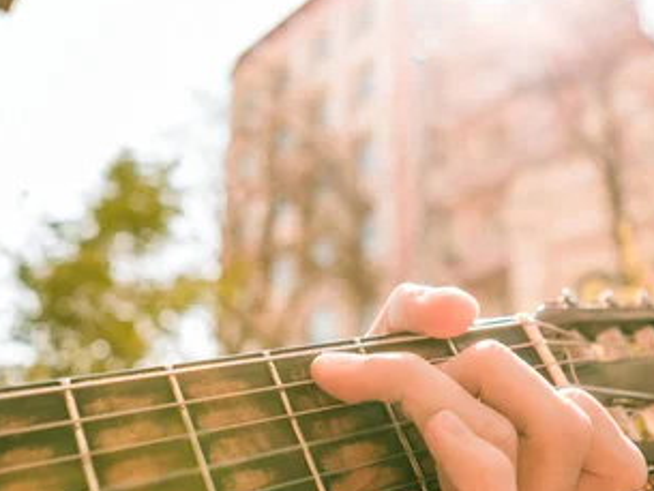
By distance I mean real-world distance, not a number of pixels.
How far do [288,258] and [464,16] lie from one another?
837 centimetres

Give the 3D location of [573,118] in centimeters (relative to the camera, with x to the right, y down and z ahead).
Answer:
(468, -241, 1417)

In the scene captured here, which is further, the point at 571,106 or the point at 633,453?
the point at 571,106

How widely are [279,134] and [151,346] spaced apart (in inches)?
394

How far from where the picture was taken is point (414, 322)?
4.10 feet

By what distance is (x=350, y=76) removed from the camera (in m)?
20.7

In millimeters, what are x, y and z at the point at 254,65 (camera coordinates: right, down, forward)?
(-1591, -3889, 15794)

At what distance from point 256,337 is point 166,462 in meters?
10.1

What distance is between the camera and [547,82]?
1503cm

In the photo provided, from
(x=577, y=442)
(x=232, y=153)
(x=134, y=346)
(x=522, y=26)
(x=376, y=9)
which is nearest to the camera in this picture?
(x=577, y=442)

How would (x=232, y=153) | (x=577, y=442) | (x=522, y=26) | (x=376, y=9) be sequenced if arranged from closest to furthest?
(x=577, y=442) → (x=232, y=153) → (x=522, y=26) → (x=376, y=9)

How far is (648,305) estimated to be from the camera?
5.15 feet

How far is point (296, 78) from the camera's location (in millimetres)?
20529

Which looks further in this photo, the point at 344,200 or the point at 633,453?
the point at 344,200

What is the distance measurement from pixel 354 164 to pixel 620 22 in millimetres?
6669

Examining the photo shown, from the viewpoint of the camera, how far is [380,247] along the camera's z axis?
1753cm

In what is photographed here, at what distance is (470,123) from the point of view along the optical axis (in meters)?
17.4

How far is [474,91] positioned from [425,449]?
17.4 metres

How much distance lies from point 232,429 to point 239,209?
42.8 ft

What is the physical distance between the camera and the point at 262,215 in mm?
14357

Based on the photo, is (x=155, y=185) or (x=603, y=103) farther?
(x=603, y=103)

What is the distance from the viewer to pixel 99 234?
5.93 meters

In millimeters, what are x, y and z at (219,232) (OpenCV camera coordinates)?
(-1705, -201, 11475)
